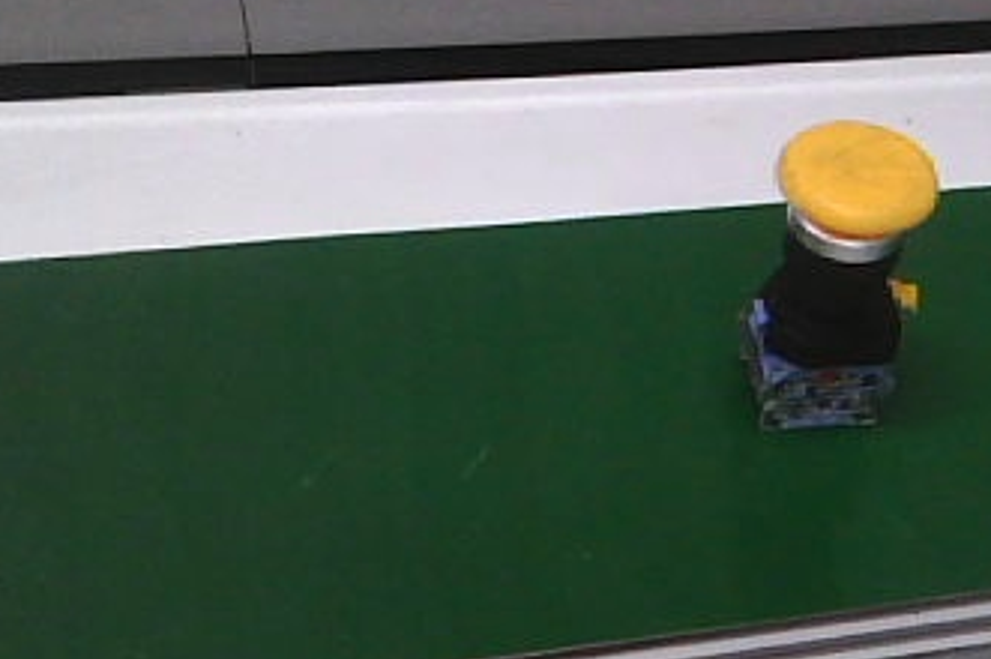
Operator: What's the depth of the yellow button in this frame, in cm? Roughly is fine. Return JSON.
Robot: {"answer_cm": 34}
Operator: Give the depth of the green conveyor belt relative to the camera. Report lengths in cm. Roughly is fine. Return JSON.
Robot: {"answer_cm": 35}
Operator: Is the yellow button's width under 8 cm? Return JSON.
Robot: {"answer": true}
Operator: I'd like to know the distance between the yellow button at (860,181) and the green conveyor belt at (43,495). Report lengths in cm. Roughly is fine. Return JSON.
Robot: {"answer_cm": 21}
